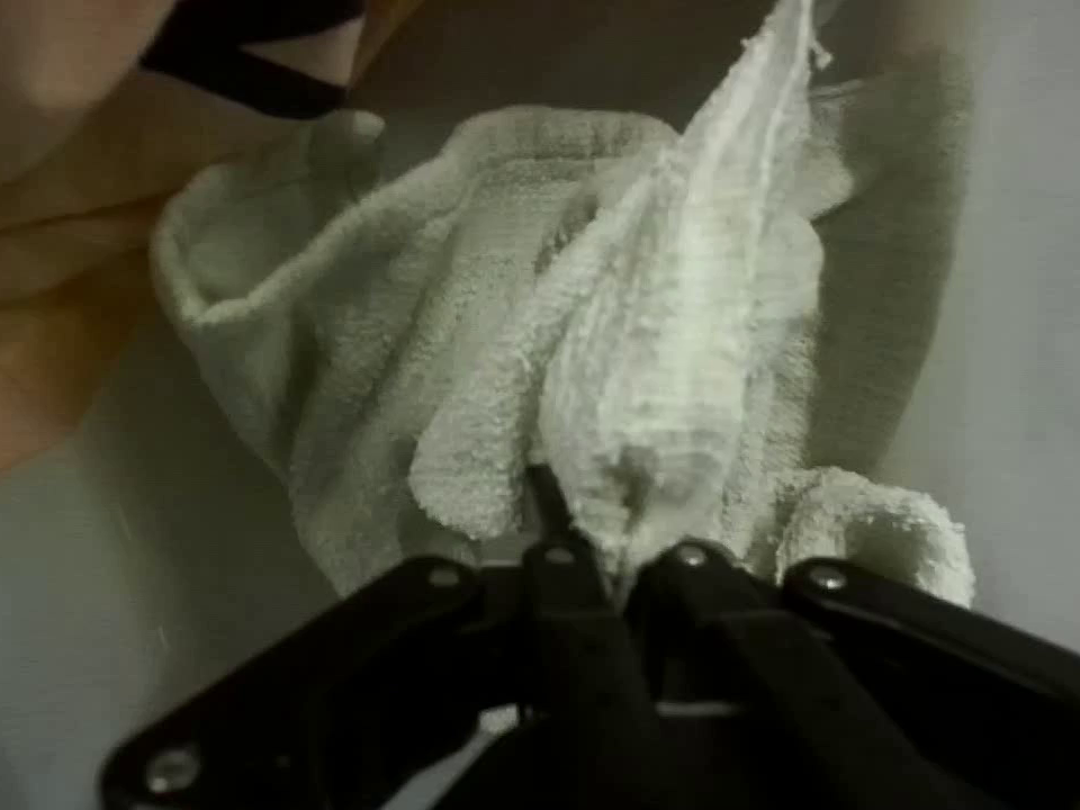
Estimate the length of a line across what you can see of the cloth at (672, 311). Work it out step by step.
True span ≈ 17.6 cm
Opposite edges: (234, 424), (949, 240)
Span in pixels = √((949 - 234)² + (424 - 240)²) = 738 px
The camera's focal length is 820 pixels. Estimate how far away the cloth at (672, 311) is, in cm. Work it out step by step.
Depth = focal length × true span / span in pixels = 820 × 17.6 / 738 = 19.6 cm
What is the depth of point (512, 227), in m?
0.18
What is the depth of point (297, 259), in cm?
17.3
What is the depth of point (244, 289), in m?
0.17
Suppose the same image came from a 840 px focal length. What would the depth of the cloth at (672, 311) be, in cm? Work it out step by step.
Depth = focal length × true span / span in pixels = 840 × 17.6 / 738 = 20.0 cm
